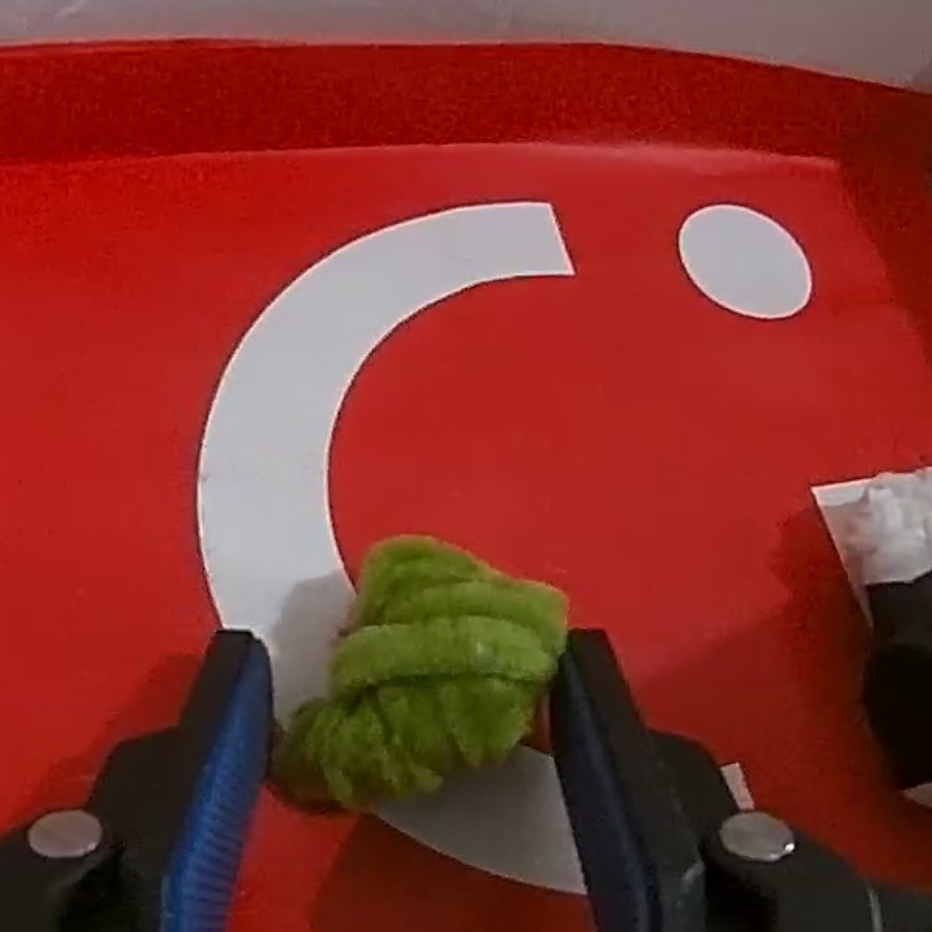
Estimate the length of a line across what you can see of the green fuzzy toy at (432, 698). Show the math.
True size ≈ 2.4 cm
Opposite edges: (337, 652), (520, 741)
Size in the image = √((520 - 337)² + (741 - 652)²) = 203 px
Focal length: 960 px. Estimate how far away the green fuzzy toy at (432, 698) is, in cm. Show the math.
Depth = focal length · true size / size in the image = 960 · 2.4 / 203 = 11.3 cm
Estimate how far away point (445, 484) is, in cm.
15.5
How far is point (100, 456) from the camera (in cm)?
14.6
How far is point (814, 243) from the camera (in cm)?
20.5
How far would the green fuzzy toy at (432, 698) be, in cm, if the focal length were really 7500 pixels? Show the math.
Depth = focal length · true size / size in the image = 7500 · 2.4 / 203 = 88.7 cm
